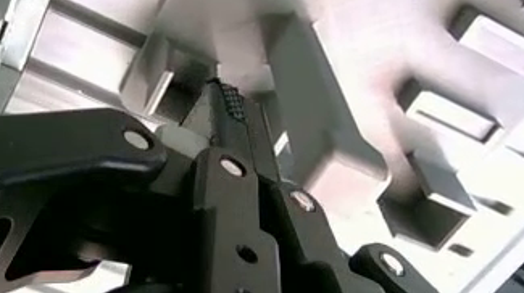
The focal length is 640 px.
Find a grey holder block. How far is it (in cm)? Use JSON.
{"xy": [426, 219], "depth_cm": 38.9}
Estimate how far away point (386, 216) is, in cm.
37.9
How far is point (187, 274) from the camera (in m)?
0.095
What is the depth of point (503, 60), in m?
0.338
